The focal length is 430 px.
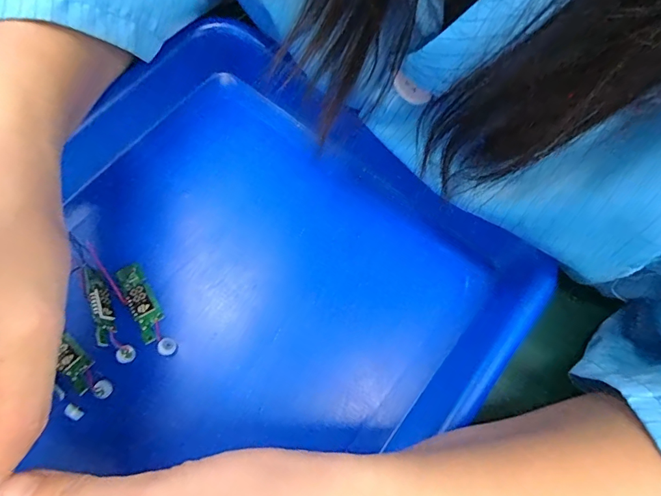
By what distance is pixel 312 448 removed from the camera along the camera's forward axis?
0.21 m

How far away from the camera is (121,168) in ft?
0.79

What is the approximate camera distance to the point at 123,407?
198 millimetres

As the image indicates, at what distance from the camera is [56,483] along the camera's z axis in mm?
130

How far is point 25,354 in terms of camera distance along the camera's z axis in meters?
0.12

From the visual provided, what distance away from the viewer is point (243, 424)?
8.45 inches

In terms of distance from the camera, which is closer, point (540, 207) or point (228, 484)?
point (228, 484)

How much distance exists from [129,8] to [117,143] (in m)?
0.07

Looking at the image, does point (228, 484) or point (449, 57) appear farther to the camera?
point (449, 57)

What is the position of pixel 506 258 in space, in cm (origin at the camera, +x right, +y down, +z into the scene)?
(9.0, 0.6, 21.8)

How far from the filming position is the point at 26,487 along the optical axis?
0.13 m

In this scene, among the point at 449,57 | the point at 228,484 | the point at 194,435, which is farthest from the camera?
the point at 194,435

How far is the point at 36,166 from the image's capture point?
14.4 cm

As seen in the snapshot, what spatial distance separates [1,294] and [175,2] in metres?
0.17

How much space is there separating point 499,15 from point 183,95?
190mm

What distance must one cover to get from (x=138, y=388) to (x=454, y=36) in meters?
0.20

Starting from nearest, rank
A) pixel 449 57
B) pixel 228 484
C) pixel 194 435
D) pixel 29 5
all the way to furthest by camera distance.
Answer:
1. pixel 228 484
2. pixel 449 57
3. pixel 29 5
4. pixel 194 435

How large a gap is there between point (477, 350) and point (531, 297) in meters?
0.04

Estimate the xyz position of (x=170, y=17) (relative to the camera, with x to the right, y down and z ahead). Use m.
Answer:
(-0.083, -0.120, 0.223)

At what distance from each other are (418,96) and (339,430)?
0.16m

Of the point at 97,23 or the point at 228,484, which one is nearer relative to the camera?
the point at 228,484

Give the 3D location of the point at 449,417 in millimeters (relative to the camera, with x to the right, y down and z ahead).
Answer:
(52, 74, 187)

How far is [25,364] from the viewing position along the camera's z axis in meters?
0.13
